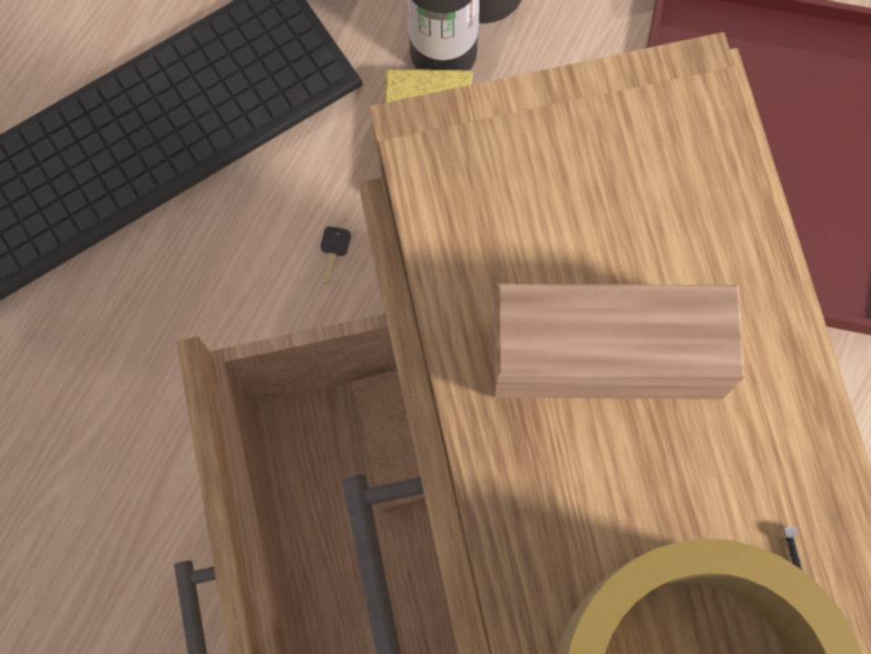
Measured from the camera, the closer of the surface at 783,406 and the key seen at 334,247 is the surface at 783,406.
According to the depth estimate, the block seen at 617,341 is 0.431 m from the camera.
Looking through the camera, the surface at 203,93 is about 1.049 m away.
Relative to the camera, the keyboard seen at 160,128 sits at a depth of 1.037 m.
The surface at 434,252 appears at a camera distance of 0.481 m.
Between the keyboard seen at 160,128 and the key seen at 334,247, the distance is 0.184 m.
